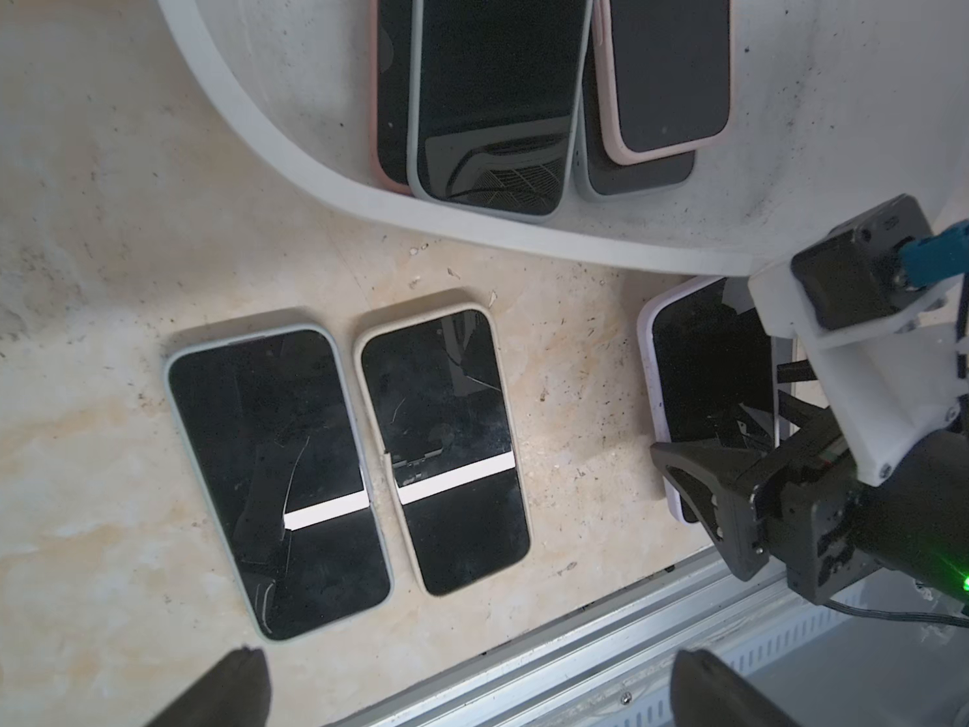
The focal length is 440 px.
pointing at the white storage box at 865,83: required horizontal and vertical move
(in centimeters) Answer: Relative to where the gripper currently aims, the white storage box at 865,83 lies 22.6 centimetres right and 13.0 centimetres up.
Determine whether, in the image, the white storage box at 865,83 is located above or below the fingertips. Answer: In the image, the white storage box at 865,83 is above the fingertips.
